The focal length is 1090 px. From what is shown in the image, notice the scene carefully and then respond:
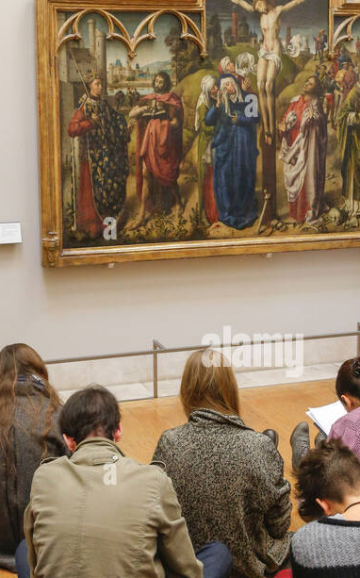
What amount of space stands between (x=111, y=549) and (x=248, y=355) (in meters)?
6.24

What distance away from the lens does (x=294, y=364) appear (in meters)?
10.7

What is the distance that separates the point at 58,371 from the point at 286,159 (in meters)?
2.89

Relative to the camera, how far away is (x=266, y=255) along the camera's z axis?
10526 millimetres

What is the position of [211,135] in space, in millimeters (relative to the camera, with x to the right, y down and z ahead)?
(291, -1377, 10045)

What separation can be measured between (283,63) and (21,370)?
5.13 m

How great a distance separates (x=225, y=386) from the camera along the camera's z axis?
18.9ft

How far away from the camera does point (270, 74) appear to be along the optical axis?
10.2m

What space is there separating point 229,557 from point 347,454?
1.42m

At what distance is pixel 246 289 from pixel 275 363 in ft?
2.63

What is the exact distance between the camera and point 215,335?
10421mm

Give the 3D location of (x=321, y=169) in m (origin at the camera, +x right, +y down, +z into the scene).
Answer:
(1.35, -1.13, 10.49)

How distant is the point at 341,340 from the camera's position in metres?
10.9

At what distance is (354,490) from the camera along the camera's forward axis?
14.0 ft

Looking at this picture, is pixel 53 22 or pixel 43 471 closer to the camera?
pixel 43 471

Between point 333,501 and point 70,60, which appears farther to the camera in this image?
point 70,60

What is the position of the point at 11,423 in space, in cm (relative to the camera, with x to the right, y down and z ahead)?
(-91, 73, 597)

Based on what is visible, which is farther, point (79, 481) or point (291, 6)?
point (291, 6)

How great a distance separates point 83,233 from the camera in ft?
31.8

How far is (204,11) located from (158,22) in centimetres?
42

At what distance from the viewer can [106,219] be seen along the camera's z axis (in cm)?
975
